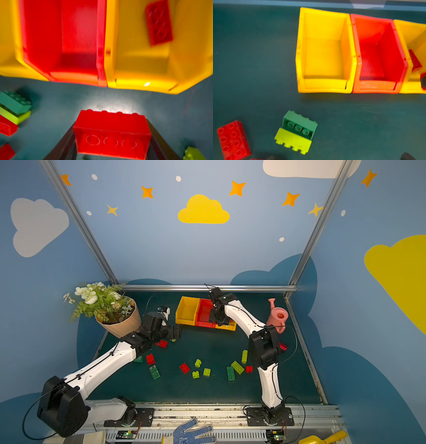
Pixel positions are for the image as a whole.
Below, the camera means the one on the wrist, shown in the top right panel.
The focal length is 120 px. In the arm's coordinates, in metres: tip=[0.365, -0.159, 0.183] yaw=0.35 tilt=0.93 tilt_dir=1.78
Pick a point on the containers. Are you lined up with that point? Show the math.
Containers: pixel (375, 87)
Spot straight below the gripper: (320, 152)
Gap right in the picture ≈ 0.117 m
Gap up in the picture ≈ 0.122 m
Picture right, in the arm's axes = (cos(yaw), sin(yaw)) = (cos(0.35), sin(0.35)) = (0.939, 0.343)
Picture up, in the arm's axes = (-sin(yaw), cos(yaw)) = (-0.343, 0.939)
Move = gap right * picture right + gap up * picture up = 0.117 * (0.939, 0.343) + 0.122 * (-0.343, 0.939) = (0.068, 0.155) m
Target = tip + move = (0.365, -0.159) + (0.068, 0.155) = (0.433, -0.004) m
Length of the move = sqrt(0.068^2 + 0.155^2) = 0.169 m
Lined up (within 0.02 m)? 0.169 >= 0.02, so no
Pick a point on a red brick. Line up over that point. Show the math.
Red brick: pixel (232, 142)
Spot straight below the gripper: (320, 152)
Gap right in the picture ≈ -0.155 m
Gap up in the picture ≈ 0.017 m
Picture right, in the arm's axes = (cos(yaw), sin(yaw)) = (cos(0.35), sin(0.35)) = (0.939, 0.343)
Picture up, in the arm's axes = (-sin(yaw), cos(yaw)) = (-0.343, 0.939)
Move = gap right * picture right + gap up * picture up = -0.155 * (0.939, 0.343) + 0.017 * (-0.343, 0.939) = (-0.151, -0.037) m
Target = tip + move = (0.365, -0.159) + (-0.151, -0.037) = (0.214, -0.196) m
Length of the move = sqrt((-0.151)^2 + (-0.037)^2) = 0.155 m
Lined up to begin with (within 0.02 m)? 0.155 >= 0.02, so no
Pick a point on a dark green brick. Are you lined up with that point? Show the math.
Dark green brick: pixel (299, 123)
Spot straight below the gripper: (320, 152)
Gap right in the picture ≈ -0.042 m
Gap up in the picture ≈ 0.047 m
Picture right, in the arm's axes = (cos(yaw), sin(yaw)) = (cos(0.35), sin(0.35)) = (0.939, 0.343)
Picture up, in the arm's axes = (-sin(yaw), cos(yaw)) = (-0.343, 0.939)
Move = gap right * picture right + gap up * picture up = -0.042 * (0.939, 0.343) + 0.047 * (-0.343, 0.939) = (-0.056, 0.030) m
Target = tip + move = (0.365, -0.159) + (-0.056, 0.030) = (0.309, -0.129) m
Length of the move = sqrt((-0.056)^2 + 0.030^2) = 0.064 m
Lined up (within 0.02 m)? 0.064 >= 0.02, so no
